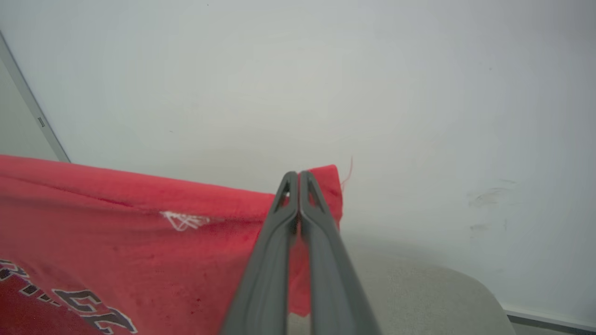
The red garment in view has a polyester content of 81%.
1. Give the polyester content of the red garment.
81%
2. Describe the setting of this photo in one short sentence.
It is an indoor spot beside a plain, pale wall with a few scuff marks.
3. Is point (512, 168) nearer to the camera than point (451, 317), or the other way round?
Point (451, 317) is nearer.
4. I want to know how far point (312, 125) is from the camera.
Roughly 548 mm.
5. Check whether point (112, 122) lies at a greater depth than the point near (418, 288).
Yes.
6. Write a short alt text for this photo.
A gripper's grey fingers are in front of a red garment with white and black markings, near a pale wall.
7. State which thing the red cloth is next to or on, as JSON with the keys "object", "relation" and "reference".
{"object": "red cloth", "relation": "on", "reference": "grey rounded surface"}
